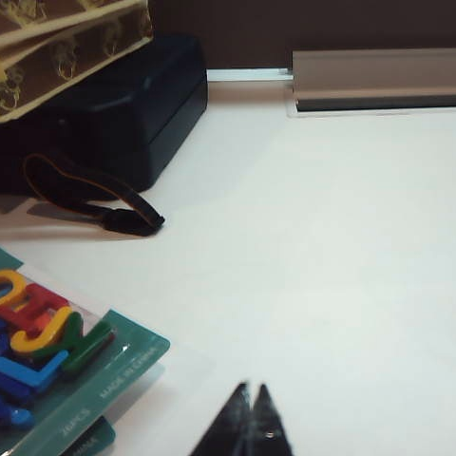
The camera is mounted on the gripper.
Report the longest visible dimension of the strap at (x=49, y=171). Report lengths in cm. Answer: 12.1 cm
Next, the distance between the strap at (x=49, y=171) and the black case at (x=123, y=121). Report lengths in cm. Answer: 7.4 cm
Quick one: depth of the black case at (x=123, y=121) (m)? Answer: 0.368 m
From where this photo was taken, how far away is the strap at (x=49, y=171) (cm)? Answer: 36.4 cm
